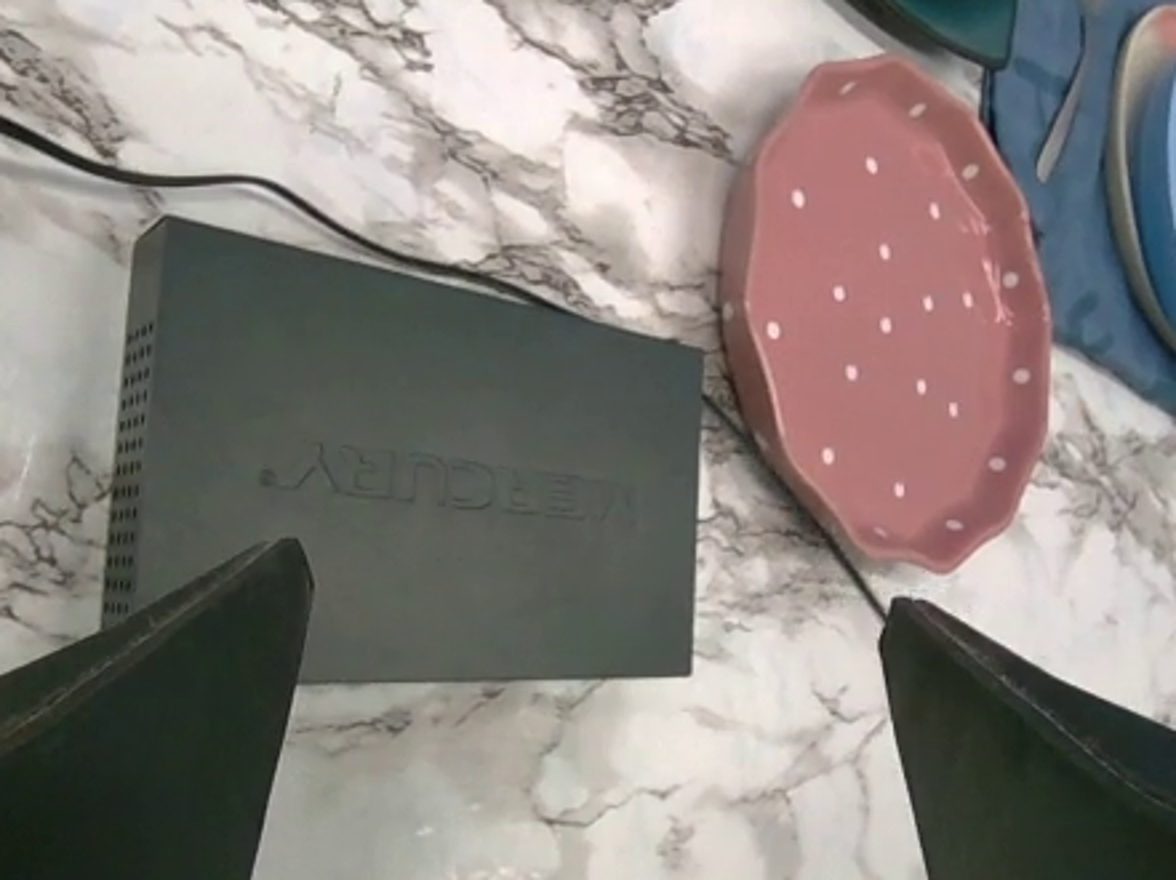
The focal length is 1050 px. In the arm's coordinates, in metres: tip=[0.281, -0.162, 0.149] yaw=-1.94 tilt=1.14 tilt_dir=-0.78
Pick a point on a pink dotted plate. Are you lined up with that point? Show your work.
Pink dotted plate: pixel (884, 300)
Going straight down, the gripper lands at: (241, 621)
Gap right in the image ≈ 0.238 m
Gap up in the image ≈ 0.123 m
Image right, in the arm's axes = (cos(yaw), sin(yaw)) = (cos(-1.94), sin(-1.94)) = (-0.361, -0.933)
Image up, in the arm's axes = (-sin(yaw), cos(yaw)) = (0.933, -0.361)
Move = gap right * image right + gap up * image up = 0.238 * (-0.361, -0.933) + 0.123 * (0.933, -0.361) = (0.029, -0.266) m
New position = tip + move = (0.281, -0.162) + (0.029, -0.266) = (0.310, -0.428) m
Length of the move = sqrt(0.029^2 + (-0.266)^2) = 0.268 m
Lined up (within 0.02 m)? 0.268 >= 0.02, so no
